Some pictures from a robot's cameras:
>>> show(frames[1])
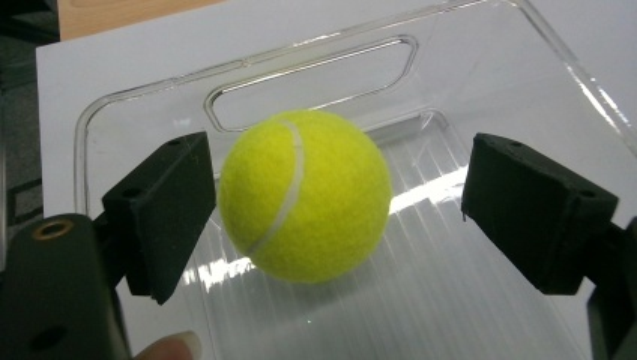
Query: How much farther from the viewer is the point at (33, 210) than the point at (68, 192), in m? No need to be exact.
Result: 0.79 meters
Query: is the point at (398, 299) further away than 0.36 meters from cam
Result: no
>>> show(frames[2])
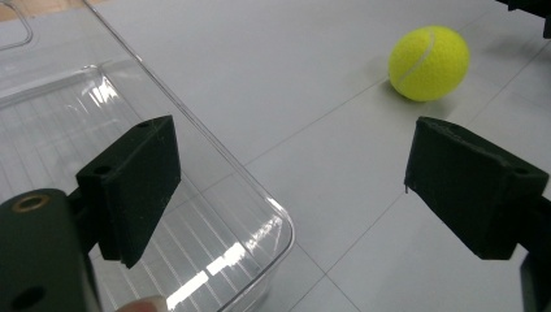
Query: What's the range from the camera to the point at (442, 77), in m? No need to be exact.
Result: 0.24 meters
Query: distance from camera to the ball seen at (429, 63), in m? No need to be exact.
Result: 0.24 meters
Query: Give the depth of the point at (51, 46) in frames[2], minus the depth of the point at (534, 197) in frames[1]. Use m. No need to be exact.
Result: 0.20 meters
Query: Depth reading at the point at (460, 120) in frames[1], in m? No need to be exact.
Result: 0.18 meters
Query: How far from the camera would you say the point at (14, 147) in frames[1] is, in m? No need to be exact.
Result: 1.05 meters
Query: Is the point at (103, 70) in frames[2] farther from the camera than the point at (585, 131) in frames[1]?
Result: yes
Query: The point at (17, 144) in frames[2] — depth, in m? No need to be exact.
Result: 0.20 meters
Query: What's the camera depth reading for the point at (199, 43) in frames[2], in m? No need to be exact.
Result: 0.30 meters
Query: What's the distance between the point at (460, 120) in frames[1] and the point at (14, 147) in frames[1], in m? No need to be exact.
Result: 1.38 meters
